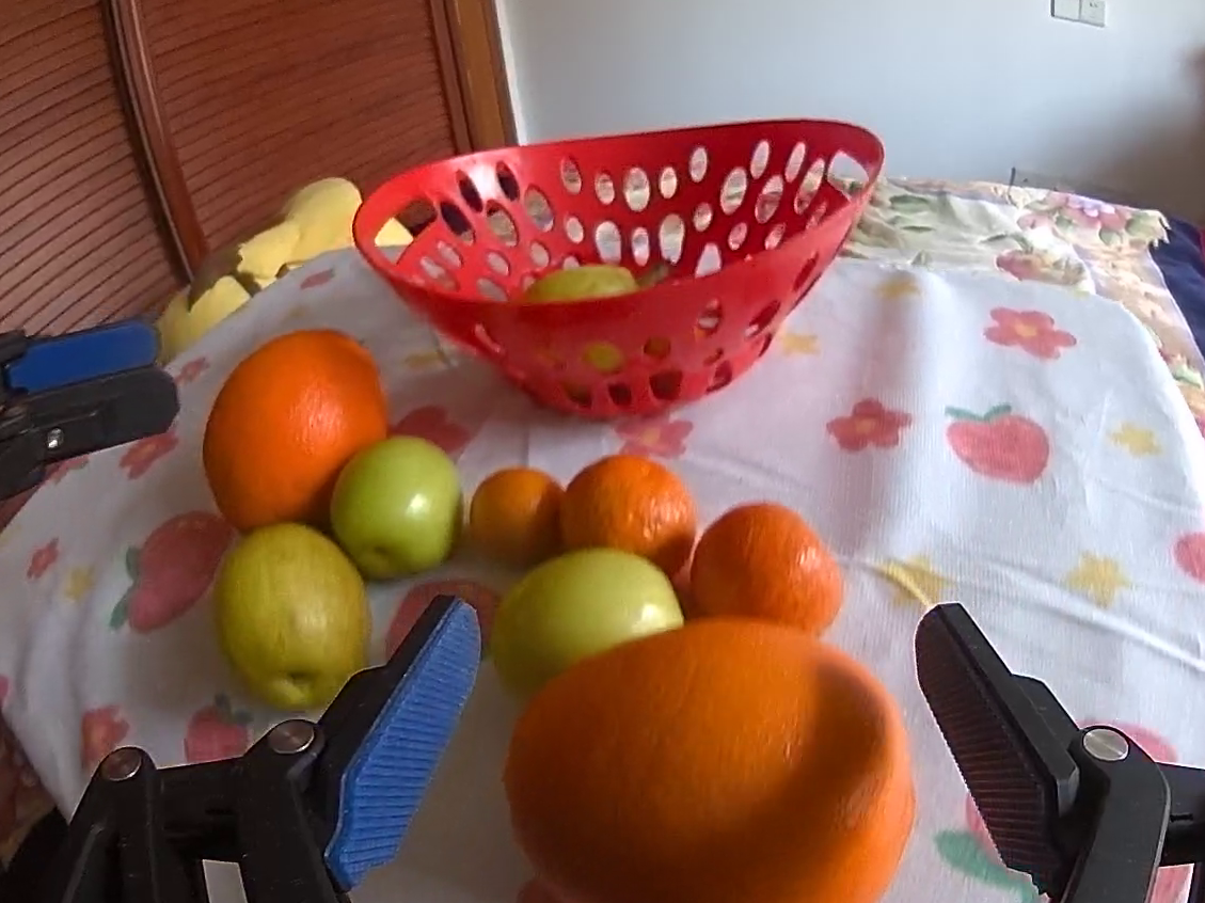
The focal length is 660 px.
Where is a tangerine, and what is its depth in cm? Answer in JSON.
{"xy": [759, 560], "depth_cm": 17.8}
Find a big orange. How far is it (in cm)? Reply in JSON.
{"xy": [302, 401], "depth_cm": 21.5}
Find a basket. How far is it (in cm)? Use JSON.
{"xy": [747, 209], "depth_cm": 36.4}
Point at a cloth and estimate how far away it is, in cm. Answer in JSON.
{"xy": [996, 445], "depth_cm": 26.3}
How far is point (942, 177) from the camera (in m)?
1.911
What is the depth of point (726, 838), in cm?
9.0
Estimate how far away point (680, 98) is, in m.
2.041
